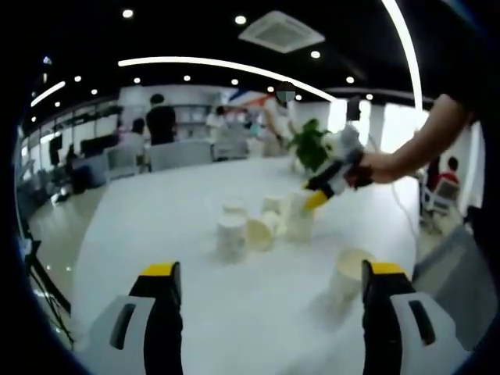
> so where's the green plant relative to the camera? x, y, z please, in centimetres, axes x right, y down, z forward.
(22.1, -18.8, 79.5)
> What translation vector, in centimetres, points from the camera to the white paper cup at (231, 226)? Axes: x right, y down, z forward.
(-6.1, 5.9, 27.9)
